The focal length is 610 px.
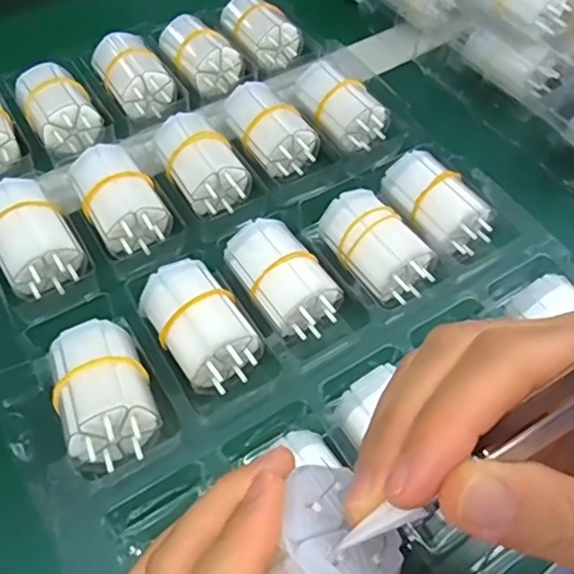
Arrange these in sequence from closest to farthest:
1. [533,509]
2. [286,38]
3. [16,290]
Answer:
[533,509] < [16,290] < [286,38]

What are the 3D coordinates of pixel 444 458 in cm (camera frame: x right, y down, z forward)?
(3.5, 3.8, 14.0)

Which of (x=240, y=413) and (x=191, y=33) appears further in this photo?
(x=191, y=33)

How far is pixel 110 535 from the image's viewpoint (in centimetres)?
26.6

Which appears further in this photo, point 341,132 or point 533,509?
point 341,132

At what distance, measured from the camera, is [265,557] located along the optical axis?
0.154 meters

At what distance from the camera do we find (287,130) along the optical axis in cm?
35.7

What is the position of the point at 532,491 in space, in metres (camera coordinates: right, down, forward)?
(0.055, 0.046, 0.140)

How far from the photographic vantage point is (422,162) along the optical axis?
34.5cm

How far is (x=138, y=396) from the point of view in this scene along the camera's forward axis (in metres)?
0.264

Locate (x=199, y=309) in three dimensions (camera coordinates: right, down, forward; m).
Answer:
(-0.041, 0.010, 0.290)

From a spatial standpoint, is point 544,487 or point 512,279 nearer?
point 544,487

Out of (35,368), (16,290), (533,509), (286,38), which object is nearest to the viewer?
(533,509)

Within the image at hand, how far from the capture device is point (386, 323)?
33.1cm

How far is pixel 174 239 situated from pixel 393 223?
121 mm

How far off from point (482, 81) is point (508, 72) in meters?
0.019

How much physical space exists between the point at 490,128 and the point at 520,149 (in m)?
0.025

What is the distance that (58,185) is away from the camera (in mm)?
347

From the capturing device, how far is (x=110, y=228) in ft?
1.069

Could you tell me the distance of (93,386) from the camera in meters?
0.259

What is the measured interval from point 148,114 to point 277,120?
0.095 meters

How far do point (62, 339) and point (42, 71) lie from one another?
19.7 cm
